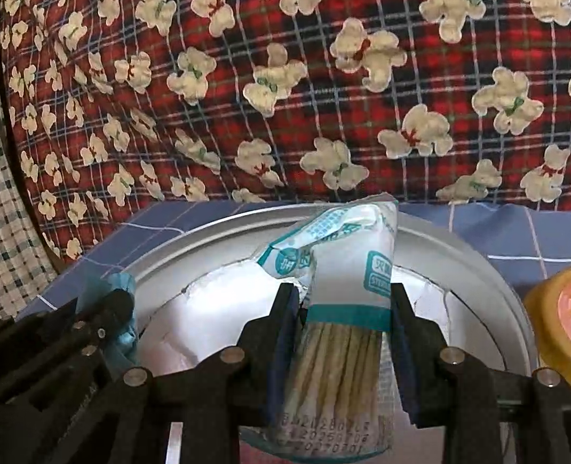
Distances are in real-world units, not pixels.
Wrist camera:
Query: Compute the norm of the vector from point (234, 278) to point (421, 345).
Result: approx. 0.215 m
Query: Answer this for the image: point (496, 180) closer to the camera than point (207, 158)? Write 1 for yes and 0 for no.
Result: 1
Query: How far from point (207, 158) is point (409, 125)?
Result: approx. 0.268 m
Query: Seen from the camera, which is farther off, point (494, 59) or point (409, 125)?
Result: point (409, 125)
